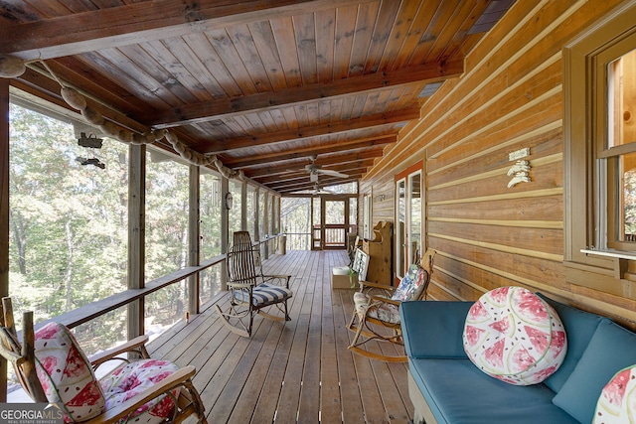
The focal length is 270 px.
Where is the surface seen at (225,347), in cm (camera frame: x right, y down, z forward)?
(-98, 142, 285)

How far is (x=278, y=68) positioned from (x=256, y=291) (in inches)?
99.4

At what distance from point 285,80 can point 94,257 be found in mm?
4965

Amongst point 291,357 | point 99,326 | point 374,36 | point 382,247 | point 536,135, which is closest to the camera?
point 536,135

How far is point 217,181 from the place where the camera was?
5090 millimetres

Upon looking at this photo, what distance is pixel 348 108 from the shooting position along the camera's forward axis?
3469mm

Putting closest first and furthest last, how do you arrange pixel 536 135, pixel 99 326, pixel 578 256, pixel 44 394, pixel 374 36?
1. pixel 44 394
2. pixel 578 256
3. pixel 536 135
4. pixel 374 36
5. pixel 99 326

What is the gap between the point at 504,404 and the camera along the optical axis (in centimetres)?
127

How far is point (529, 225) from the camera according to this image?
1.74 metres

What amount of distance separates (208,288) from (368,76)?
914 cm

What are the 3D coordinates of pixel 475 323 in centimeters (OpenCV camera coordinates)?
(95, 67, 163)

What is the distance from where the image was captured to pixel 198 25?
56.6 inches

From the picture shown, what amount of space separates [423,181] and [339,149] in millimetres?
2375

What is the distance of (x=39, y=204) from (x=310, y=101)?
387 cm

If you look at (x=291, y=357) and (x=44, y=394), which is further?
(x=291, y=357)

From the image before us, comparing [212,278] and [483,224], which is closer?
[483,224]

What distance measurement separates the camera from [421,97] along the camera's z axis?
3.54 meters

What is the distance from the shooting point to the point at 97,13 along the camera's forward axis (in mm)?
1429

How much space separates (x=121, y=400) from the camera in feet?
4.30

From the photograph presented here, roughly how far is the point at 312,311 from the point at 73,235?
4032mm

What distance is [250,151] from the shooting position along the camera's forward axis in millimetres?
4668

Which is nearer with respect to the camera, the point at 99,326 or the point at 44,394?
the point at 44,394

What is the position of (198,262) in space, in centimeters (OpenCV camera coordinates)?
(-171, 73, 389)
